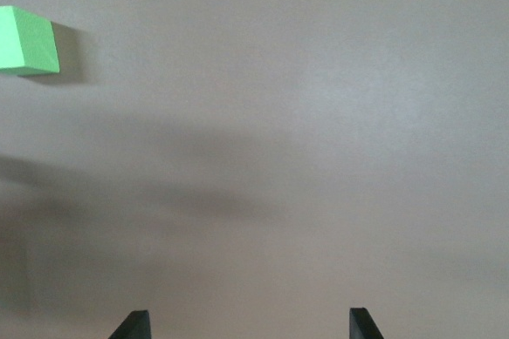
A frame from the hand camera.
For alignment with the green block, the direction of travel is left.
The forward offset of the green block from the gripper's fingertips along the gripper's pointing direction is 221 mm.
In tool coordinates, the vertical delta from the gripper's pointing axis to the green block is 190 mm up.
